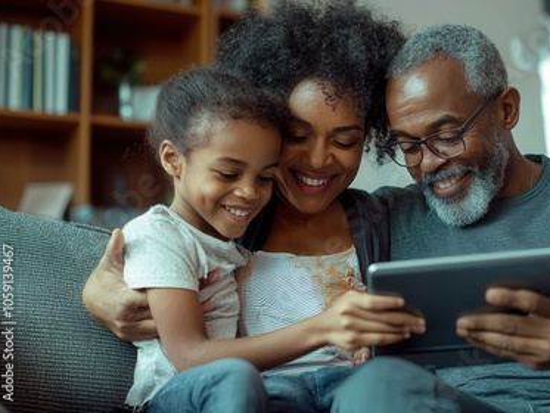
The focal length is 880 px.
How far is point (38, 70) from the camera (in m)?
2.631
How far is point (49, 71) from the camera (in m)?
2.639
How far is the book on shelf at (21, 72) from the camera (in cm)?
261.3
